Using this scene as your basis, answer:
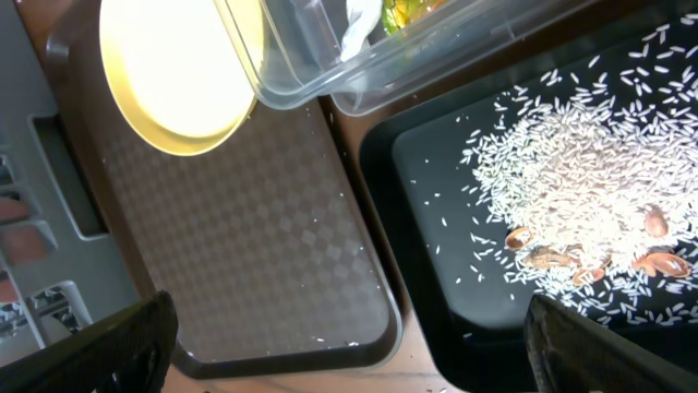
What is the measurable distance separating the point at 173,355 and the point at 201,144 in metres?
0.27

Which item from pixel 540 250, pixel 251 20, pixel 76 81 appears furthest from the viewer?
pixel 76 81

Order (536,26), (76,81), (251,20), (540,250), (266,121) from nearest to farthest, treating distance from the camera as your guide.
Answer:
(251,20) < (536,26) < (540,250) < (266,121) < (76,81)

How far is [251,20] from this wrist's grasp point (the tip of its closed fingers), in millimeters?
157

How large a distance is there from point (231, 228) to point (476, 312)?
0.22m

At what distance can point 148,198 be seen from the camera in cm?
37.1

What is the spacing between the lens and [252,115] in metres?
0.29

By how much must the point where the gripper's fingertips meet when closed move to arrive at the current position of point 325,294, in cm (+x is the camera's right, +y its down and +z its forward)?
(-1.7, 4.9, 20.9)

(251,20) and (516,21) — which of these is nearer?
(251,20)

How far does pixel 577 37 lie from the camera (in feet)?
0.63

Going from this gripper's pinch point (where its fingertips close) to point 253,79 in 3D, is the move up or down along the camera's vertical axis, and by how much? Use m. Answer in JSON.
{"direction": "up", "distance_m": 0.090}

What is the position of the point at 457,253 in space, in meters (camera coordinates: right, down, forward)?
(0.079, 0.041, 0.249)

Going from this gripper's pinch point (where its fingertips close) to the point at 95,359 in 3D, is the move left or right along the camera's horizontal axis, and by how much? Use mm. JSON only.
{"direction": "left", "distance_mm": 47}

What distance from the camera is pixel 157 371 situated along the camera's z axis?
0.287 ft

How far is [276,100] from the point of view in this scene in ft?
0.55

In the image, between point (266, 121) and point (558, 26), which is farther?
point (266, 121)

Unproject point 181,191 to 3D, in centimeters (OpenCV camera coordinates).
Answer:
(-16.2, -0.4, 34.8)

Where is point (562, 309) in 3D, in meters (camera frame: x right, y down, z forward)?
(0.051, 0.027, 0.082)

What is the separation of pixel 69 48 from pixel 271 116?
0.26 metres

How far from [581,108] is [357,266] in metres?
0.18

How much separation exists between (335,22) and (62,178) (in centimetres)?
35.9

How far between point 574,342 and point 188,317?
1.311ft

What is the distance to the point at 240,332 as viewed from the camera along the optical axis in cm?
36.2

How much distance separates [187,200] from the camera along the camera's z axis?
34.8cm

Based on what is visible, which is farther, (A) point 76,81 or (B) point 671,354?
(A) point 76,81

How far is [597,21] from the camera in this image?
188mm

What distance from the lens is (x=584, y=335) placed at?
72 mm
